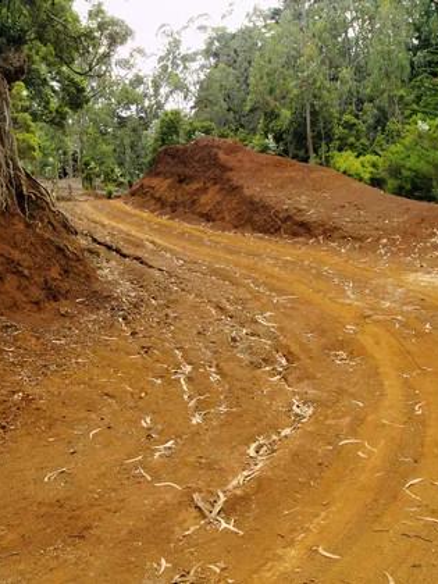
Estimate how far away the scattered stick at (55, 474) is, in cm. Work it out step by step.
Edge pixels: (43, 480), (68, 468)
True span ≈ 20.1 cm
Apparent span = √((68 - 43)² + (480 - 468)²) = 28 px
Focal length ≈ 530 px
Distance from the camera = focal length · true span / apparent span = 530 · 20.1 / 28 = 380.5 cm
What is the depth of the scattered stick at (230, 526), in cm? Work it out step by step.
Edge pixels: (218, 526), (243, 532)
True span ≈ 15.9 cm
Apparent span = √((243 - 218)² + (532 - 526)²) = 26 px
Distance from the camera = focal length · true span / apparent span = 530 · 15.9 / 26 = 324.1 cm
